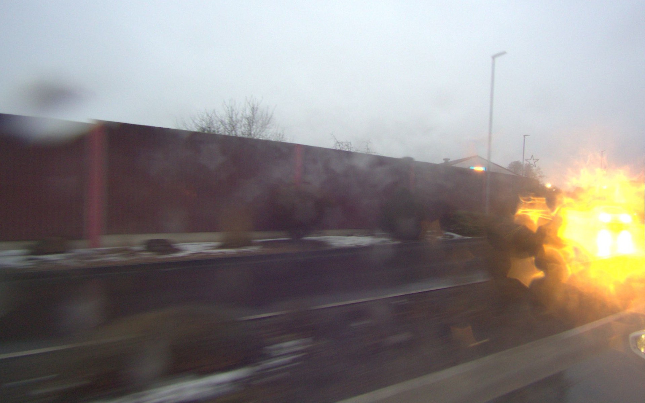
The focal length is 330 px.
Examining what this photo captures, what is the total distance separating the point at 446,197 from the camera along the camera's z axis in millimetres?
16798

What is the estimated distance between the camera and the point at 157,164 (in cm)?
965

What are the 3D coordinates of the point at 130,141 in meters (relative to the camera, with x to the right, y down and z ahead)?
(-5.45, -1.69, 9.28)

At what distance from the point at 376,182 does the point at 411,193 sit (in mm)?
1859

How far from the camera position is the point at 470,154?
48636mm

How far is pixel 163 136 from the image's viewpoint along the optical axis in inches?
381

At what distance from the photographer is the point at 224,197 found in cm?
1065

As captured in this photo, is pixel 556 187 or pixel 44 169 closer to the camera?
pixel 44 169

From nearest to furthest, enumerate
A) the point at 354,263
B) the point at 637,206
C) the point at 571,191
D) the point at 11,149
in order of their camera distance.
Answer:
the point at 11,149, the point at 637,206, the point at 354,263, the point at 571,191

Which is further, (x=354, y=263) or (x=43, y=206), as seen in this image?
(x=354, y=263)

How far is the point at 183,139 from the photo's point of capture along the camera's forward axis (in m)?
9.95

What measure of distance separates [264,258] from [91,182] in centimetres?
511

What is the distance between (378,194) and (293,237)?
489 centimetres

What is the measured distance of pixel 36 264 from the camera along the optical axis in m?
6.81

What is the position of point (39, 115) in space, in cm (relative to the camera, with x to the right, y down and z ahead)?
(-717, -214, 831)

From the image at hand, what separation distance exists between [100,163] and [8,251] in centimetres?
277

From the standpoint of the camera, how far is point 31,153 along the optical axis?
8265 millimetres

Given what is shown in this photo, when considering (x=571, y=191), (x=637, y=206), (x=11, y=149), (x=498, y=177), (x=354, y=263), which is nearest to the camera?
(x=11, y=149)

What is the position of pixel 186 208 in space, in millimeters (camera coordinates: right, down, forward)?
(-4217, 131, 10086)

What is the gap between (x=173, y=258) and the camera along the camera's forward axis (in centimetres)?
764

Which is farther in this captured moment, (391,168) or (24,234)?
(391,168)

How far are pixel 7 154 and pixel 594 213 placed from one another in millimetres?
31565

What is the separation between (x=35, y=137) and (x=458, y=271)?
1761 centimetres
